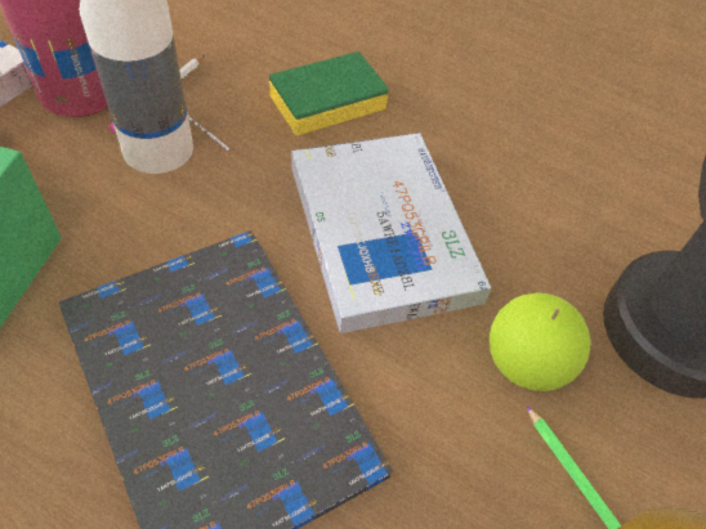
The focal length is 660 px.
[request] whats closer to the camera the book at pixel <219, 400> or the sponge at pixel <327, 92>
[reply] It's the book.
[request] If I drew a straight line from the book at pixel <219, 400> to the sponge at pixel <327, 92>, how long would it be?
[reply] Looks like 30.5 cm.
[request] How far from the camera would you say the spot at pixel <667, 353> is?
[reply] Around 45.1 cm.
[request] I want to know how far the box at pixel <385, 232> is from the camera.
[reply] It's 51.3 cm away.
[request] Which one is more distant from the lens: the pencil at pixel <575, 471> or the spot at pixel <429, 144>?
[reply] the spot at pixel <429, 144>
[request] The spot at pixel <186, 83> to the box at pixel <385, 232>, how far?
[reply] About 26.7 cm apart.
